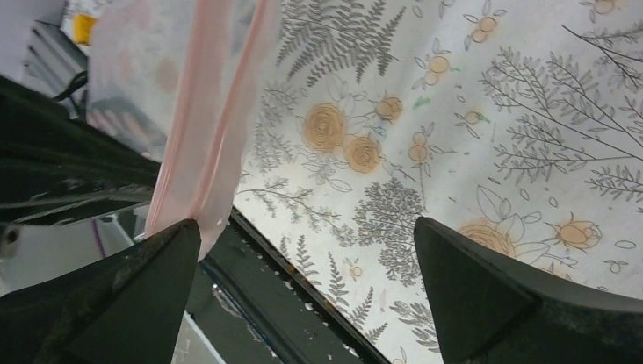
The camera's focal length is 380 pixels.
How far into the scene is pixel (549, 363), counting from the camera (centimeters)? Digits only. 6.8
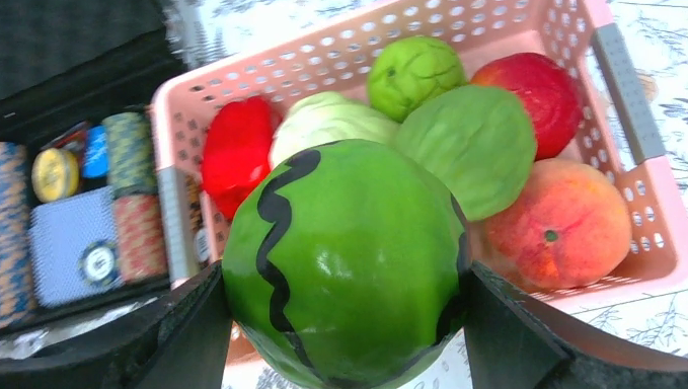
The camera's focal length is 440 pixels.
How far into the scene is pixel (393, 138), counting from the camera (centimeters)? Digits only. 26.8
